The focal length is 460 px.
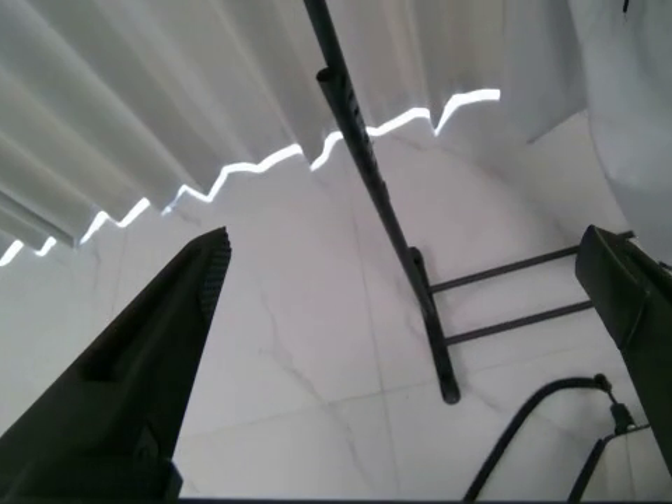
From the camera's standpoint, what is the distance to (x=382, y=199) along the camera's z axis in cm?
69.2

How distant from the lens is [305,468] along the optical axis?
102.7 cm

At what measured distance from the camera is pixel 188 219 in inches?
60.33

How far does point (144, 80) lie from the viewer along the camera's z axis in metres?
1.242

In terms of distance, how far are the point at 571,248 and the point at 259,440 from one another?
0.887 meters

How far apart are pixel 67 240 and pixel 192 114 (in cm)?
67.0

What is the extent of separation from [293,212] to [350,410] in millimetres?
631

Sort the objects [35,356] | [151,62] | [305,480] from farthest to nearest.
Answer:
[35,356]
[151,62]
[305,480]

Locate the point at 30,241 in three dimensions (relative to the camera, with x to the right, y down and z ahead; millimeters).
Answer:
(-1055, -36, 1621)

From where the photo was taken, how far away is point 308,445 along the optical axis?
1049 mm

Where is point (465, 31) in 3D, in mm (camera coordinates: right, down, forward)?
(365, -621, 1244)

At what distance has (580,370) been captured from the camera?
0.937 m

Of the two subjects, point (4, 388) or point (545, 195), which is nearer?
point (545, 195)

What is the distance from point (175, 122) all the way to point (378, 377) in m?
0.937

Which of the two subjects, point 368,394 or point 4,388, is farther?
point 4,388

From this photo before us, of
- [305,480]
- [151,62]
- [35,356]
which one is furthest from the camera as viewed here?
[35,356]

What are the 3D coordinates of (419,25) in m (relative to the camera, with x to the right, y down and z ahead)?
(0.219, -0.593, 1.168)

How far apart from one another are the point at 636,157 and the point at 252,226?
1082mm

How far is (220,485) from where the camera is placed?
1068 mm

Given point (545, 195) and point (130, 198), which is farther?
point (130, 198)

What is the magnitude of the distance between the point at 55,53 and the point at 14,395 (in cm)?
99.2

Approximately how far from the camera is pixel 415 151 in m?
1.387

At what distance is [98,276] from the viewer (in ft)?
5.016
